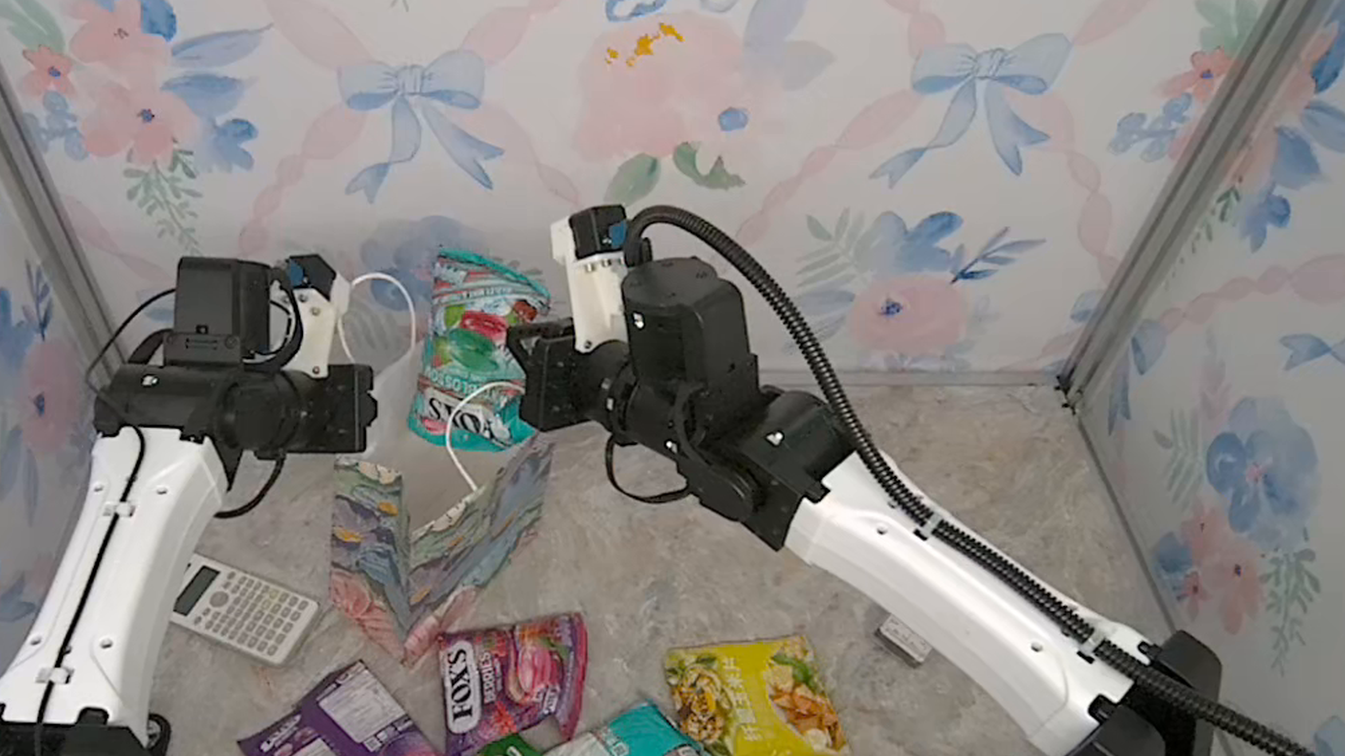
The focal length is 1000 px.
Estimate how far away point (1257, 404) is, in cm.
96.9
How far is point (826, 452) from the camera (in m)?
0.560
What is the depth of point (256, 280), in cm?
65.8
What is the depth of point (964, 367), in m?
1.269
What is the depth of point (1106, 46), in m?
0.948
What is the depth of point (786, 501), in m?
0.553
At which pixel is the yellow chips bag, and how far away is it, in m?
(761, 701), 0.941 m
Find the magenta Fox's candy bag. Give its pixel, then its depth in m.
(518, 677), 0.927 m
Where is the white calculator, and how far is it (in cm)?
(225, 605), 100.8 cm
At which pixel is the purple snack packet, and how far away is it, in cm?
(352, 751), 89.1 cm
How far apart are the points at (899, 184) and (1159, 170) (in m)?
0.265
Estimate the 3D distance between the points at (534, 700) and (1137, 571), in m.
0.707
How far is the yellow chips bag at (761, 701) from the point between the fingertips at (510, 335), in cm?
43.1
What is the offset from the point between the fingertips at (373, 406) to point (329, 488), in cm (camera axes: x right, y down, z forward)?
-3.4, 6.9, -1.7
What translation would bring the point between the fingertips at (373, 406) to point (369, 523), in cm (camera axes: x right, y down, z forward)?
-0.7, 9.9, 1.8
